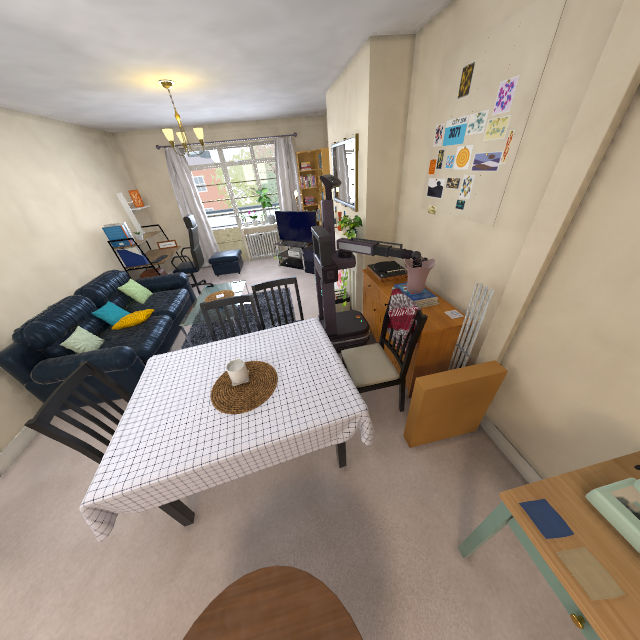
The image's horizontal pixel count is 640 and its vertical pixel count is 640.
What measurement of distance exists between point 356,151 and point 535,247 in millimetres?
1914

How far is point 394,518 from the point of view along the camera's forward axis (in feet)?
4.63

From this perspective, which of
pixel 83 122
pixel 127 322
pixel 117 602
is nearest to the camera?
pixel 117 602

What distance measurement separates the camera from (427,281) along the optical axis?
2.20 meters

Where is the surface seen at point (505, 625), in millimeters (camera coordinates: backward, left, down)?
(-1063, -862, 1420)

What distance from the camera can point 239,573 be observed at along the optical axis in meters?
1.27

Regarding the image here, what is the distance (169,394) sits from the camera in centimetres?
140.2

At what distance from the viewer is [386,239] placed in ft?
8.64

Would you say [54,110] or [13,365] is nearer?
[13,365]

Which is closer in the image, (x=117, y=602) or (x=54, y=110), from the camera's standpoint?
(x=117, y=602)

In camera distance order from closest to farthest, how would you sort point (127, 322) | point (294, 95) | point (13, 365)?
point (13, 365) → point (127, 322) → point (294, 95)

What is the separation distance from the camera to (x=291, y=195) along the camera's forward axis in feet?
16.36

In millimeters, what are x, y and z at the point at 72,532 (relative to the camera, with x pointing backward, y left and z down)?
(-1493, 1617, 1388)

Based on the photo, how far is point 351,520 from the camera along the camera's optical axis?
4.660 feet

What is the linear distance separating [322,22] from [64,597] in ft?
12.38

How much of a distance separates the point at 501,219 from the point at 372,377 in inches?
50.98

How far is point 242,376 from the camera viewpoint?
1.38 metres

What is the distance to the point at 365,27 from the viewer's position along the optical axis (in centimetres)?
161.6

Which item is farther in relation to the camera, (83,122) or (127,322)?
(83,122)

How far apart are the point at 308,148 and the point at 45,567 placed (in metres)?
6.13

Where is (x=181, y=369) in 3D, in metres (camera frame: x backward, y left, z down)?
(-1.576, 0.954, 0.341)

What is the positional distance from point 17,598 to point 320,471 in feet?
5.86

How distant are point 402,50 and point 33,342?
3.96 m
